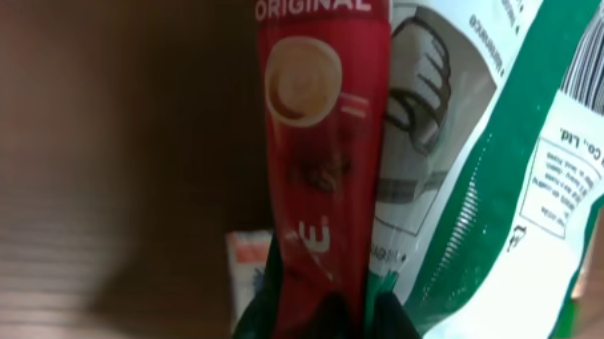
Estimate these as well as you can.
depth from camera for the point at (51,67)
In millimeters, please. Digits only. 224
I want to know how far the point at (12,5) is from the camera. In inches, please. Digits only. 8.6
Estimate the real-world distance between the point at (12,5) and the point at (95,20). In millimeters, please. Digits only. 34
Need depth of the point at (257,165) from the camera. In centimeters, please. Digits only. 25.6
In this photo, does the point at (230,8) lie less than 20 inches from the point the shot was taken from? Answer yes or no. Yes.
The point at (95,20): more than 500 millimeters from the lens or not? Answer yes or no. No.
